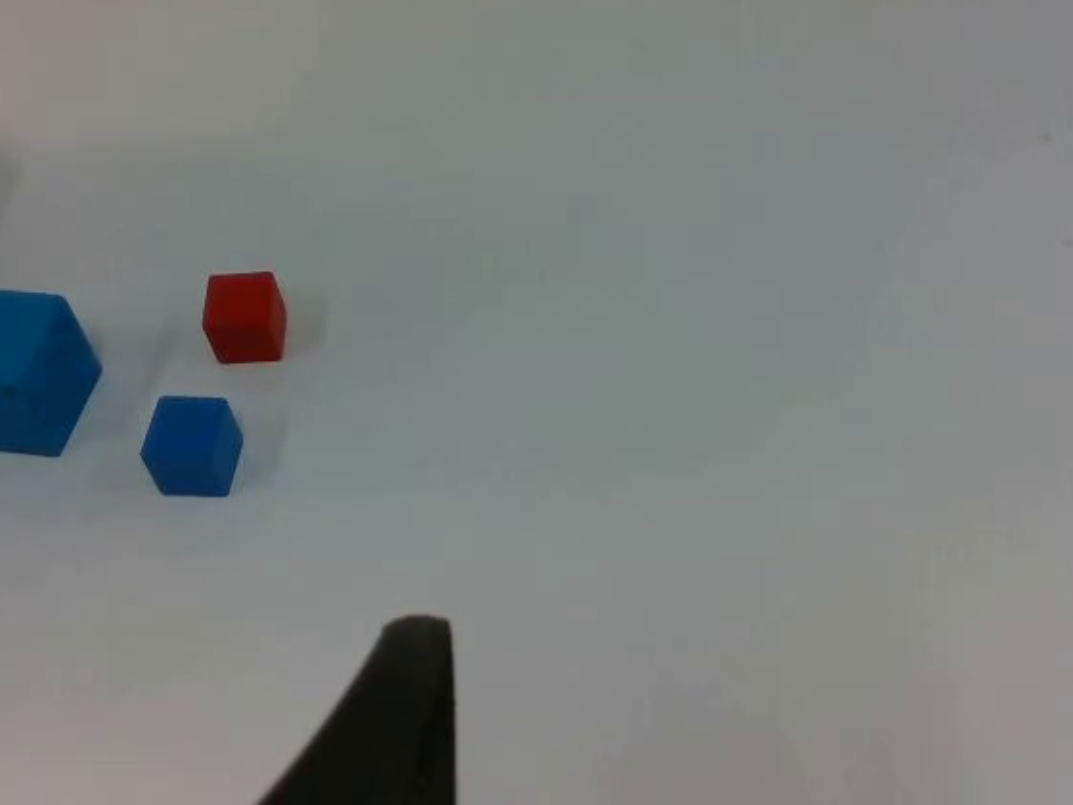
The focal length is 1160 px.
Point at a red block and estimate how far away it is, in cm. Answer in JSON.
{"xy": [247, 318], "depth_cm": 50.4}
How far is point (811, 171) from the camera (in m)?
0.58
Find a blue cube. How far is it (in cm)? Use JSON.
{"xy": [0, 371], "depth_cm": 46.2}
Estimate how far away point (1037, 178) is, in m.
0.57
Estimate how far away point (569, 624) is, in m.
0.43
